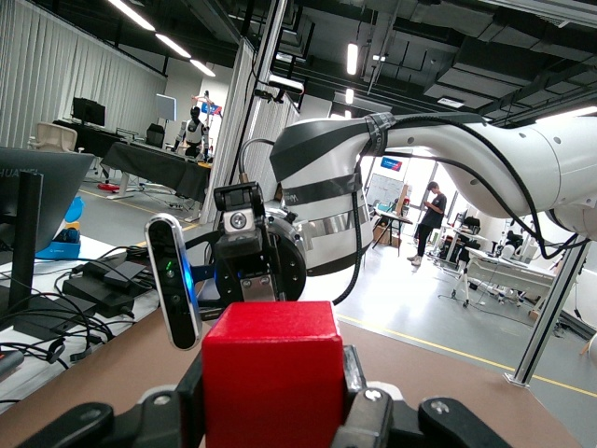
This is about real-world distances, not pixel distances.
What's the spatial distance between pixel (x=51, y=250) and pixel (x=536, y=155)? -> 1335 millimetres
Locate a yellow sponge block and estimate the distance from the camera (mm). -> can't see any yellow sponge block
